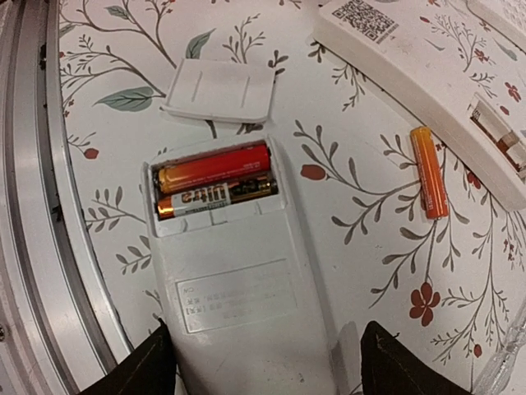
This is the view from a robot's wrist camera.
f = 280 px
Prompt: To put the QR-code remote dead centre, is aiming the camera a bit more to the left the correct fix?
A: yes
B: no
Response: B

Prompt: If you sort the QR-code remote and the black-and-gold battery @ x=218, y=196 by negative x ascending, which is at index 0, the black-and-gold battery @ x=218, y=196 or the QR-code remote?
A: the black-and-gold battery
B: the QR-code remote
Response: B

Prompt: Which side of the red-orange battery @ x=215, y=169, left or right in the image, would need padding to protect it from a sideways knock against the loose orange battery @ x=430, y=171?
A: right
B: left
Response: A

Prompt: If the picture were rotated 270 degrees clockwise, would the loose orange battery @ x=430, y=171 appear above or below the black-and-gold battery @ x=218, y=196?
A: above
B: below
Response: A

